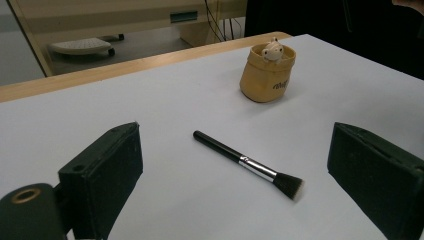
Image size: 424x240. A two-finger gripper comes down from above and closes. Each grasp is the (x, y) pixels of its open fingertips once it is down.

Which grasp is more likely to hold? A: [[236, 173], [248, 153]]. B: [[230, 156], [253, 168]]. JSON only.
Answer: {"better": "A", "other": "too_narrow"}

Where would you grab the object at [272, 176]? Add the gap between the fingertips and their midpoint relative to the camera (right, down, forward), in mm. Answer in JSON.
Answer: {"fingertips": [[234, 170], [247, 153]], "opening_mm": 33, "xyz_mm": [36, 52, 270]}

